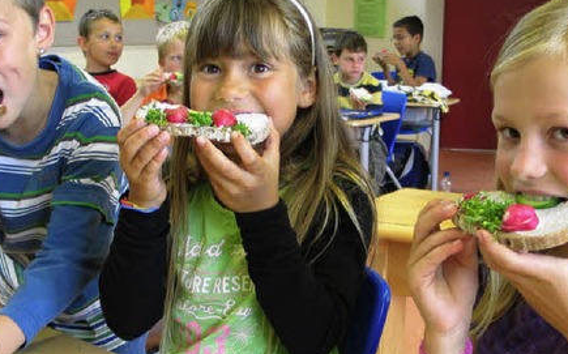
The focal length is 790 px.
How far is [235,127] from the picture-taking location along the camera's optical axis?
1.30 m

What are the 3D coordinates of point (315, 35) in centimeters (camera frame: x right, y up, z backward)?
(6, 27, -152)

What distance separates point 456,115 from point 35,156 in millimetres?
8119

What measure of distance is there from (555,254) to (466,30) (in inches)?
327

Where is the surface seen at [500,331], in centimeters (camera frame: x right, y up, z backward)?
(32, -23, -116)

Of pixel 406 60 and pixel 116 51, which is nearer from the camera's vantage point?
pixel 116 51

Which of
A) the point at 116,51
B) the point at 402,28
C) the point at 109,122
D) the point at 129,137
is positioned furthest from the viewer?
the point at 402,28

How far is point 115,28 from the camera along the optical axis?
16.4 ft

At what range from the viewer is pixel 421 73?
7.41 meters

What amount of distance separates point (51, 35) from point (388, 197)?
53.2 inches

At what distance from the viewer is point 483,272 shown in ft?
3.91

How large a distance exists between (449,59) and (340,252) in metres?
8.20

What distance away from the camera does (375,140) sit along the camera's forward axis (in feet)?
16.9

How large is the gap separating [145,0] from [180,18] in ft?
1.29

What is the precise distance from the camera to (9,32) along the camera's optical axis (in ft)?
4.80

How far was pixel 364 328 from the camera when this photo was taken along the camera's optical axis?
1.27m

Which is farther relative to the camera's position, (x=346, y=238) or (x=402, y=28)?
(x=402, y=28)

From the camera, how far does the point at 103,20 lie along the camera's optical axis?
496cm

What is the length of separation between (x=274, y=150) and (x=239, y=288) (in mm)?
272

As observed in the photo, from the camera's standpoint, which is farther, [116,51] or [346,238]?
[116,51]

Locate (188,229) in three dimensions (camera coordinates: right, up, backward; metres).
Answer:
(-0.18, -0.10, -1.47)

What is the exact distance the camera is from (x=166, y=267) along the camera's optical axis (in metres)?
1.41

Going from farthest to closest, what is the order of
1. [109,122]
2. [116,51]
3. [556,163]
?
[116,51], [109,122], [556,163]
